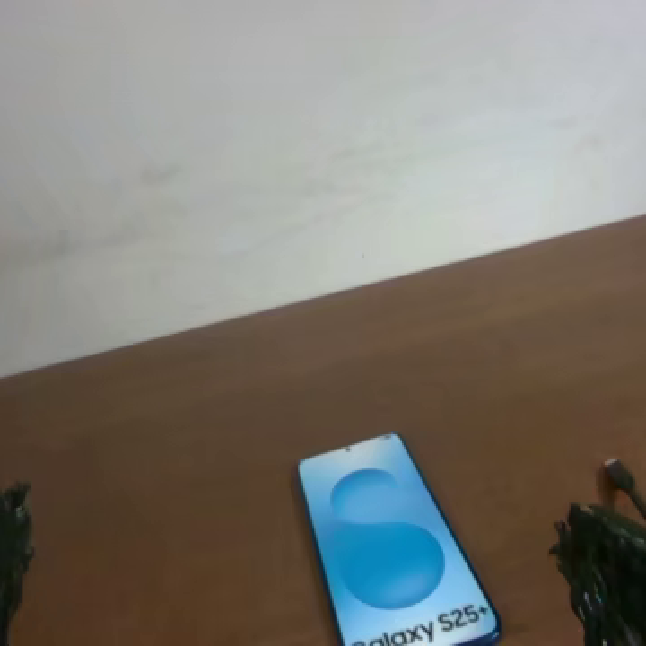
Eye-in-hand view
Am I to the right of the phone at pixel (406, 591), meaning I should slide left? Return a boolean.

false

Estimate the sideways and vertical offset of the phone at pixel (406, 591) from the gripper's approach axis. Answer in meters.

right by 0.051 meters, down by 0.180 meters

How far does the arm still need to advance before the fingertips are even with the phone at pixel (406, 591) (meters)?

0.135 meters

